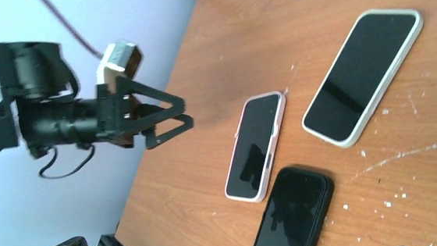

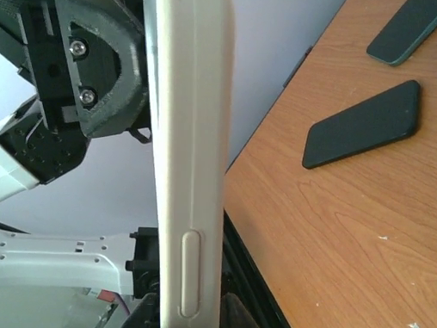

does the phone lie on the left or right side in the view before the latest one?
right

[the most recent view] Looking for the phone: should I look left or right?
right

